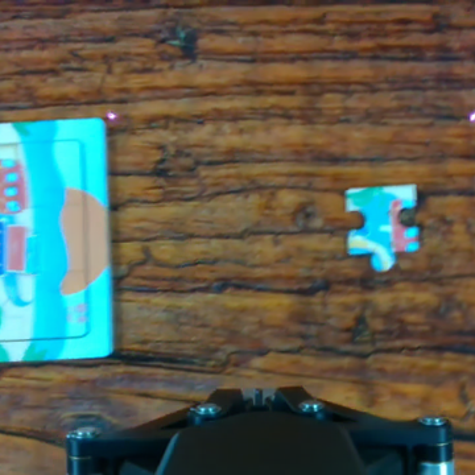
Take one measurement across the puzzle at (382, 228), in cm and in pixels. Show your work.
Real size ≈ 5.1 cm
Endpoints: (380, 186), (385, 269)
Size in the image = √((385 − 380)² + (269 − 186)²) = 83 px
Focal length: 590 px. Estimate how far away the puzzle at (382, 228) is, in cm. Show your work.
Depth = focal length × real size ÷ size in the image = 590 × 5.1 ÷ 83 = 36.3 cm
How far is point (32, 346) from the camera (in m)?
0.370
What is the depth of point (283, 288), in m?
0.372
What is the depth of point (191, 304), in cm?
37.4
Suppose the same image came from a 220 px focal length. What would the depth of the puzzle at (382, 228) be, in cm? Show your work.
Depth = focal length × real size ÷ size in the image = 220 × 5.1 ÷ 83 = 13.5 cm
